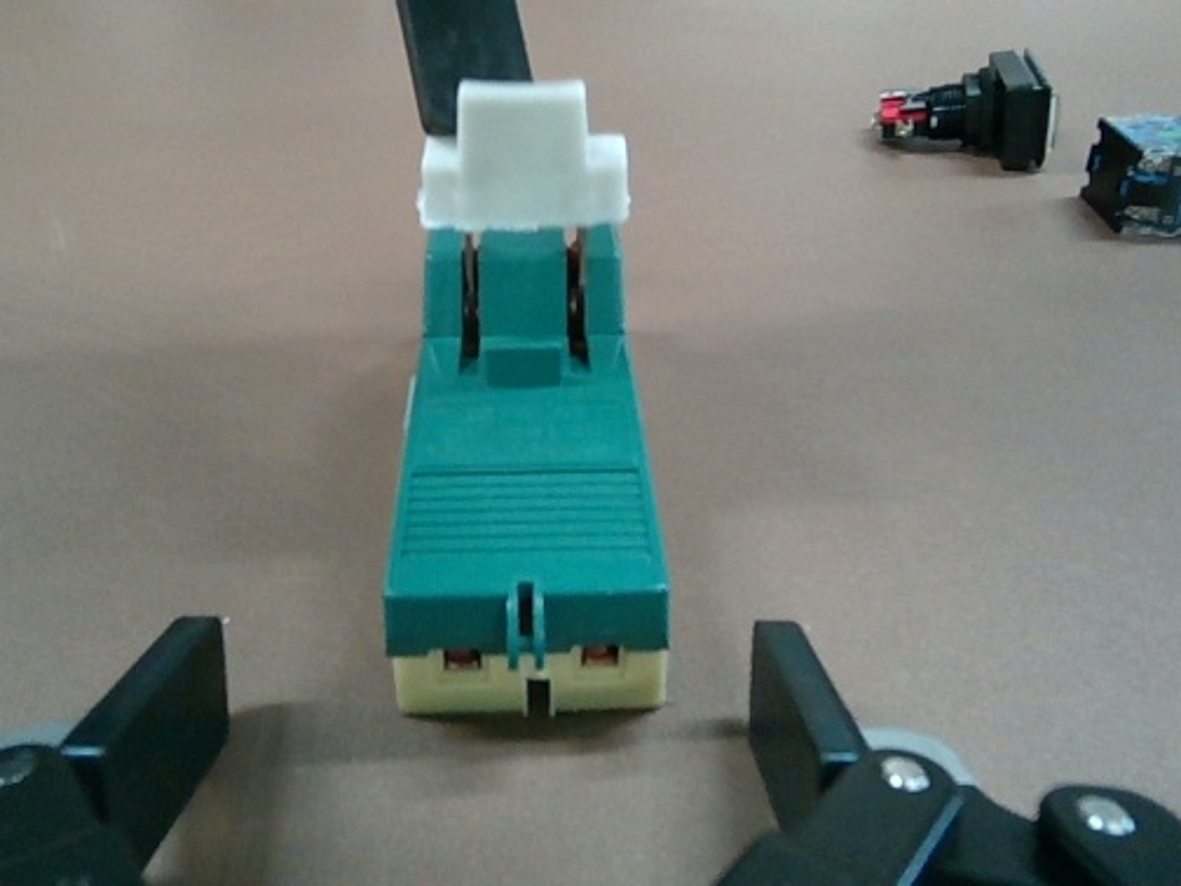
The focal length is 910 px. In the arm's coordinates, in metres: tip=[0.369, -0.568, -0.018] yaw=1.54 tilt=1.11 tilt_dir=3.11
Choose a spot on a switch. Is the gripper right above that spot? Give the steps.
Switch: pixel (528, 512)
Where the gripper would land: (489, 677)
Gap right in the picture ≈ 0.008 m
Gap up in the picture ≈ 0.003 m
Picture right, in the arm's axes = (cos(yaw), sin(yaw)) = (cos(1.54), sin(1.54)) = (0.031, 1.000)
Picture up, in the arm's axes = (-sin(yaw), cos(yaw)) = (-1.000, 0.031)
Move = gap right × picture right + gap up × picture up = 0.008 × (0.031, 1.000) + 0.003 × (-1.000, 0.031) = (-0.003, 0.008) m
New position = tip + move = (0.369, -0.568) + (-0.003, 0.008) = (0.366, -0.560) m
Distance to move = √((-0.003)² + 0.008²) = 0.009 m
Lined up (within 0.02 m)? 0.009 < 0.02, so yes
